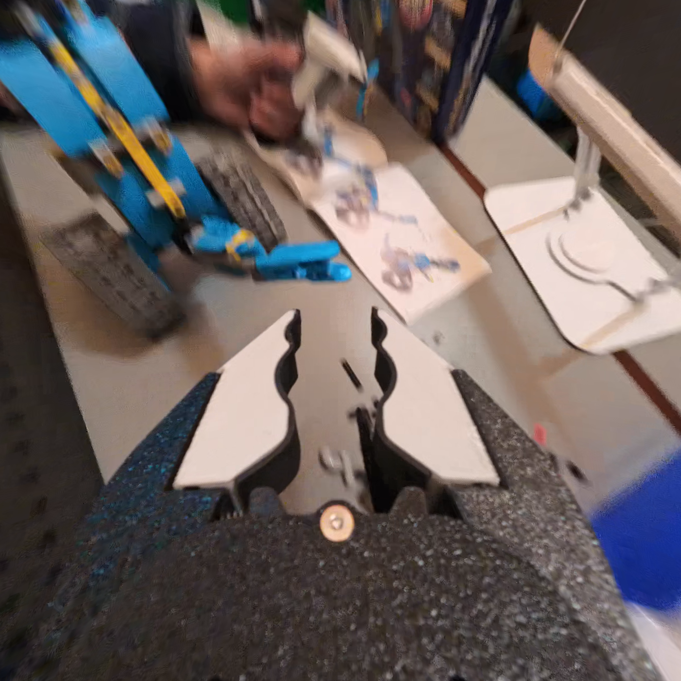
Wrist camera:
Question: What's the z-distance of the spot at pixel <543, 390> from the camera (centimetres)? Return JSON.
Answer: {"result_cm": 27}

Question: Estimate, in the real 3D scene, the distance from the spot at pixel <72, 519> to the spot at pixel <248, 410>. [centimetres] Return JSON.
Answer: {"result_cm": 20}

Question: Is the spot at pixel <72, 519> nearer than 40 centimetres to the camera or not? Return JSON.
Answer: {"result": true}

